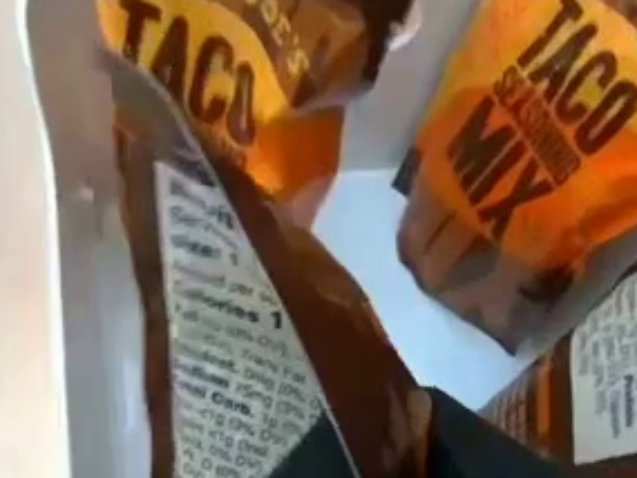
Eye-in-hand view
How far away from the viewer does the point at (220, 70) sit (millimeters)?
about 137 millimeters

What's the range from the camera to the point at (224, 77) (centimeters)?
about 13.7 centimeters

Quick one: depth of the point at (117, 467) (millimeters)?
about 176 millimeters

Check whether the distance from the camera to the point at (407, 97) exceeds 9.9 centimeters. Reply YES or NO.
YES

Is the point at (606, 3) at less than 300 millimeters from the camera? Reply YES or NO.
YES

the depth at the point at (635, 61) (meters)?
about 0.151 meters

